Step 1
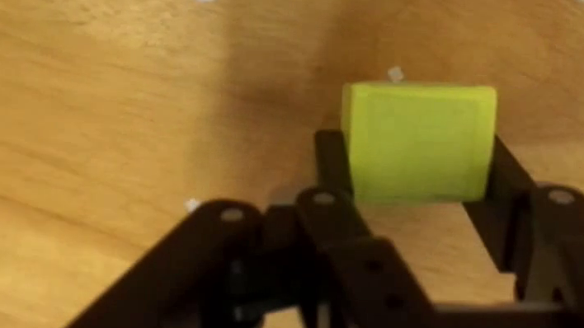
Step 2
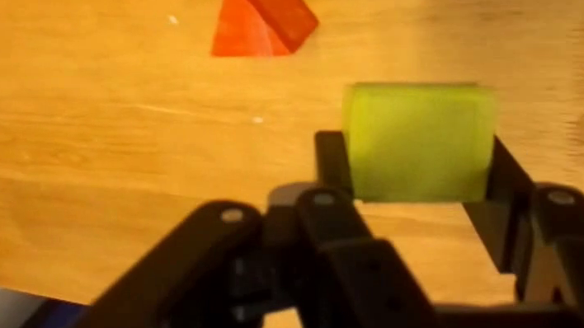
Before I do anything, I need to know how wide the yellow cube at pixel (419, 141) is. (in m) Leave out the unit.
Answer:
0.036
